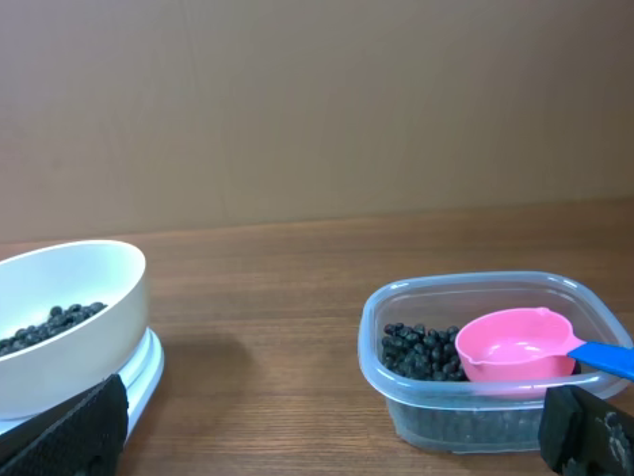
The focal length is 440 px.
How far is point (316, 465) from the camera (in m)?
0.28
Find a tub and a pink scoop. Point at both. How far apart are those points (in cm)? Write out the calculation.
Tub: pixel (468, 429), depth: about 25.9 cm
Pink scoop: pixel (518, 343), depth: about 29.4 cm
Offset in the image plane: about 6.1 cm
Depth offset = 29.4 - 25.9 = 3.5 cm
Distance = sqrt(offset in the image plane^2 + depth offset^2) = sqrt(6.1^2 + 3.5^2) = 7.0 cm
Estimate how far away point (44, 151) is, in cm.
61.6
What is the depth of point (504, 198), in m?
0.61
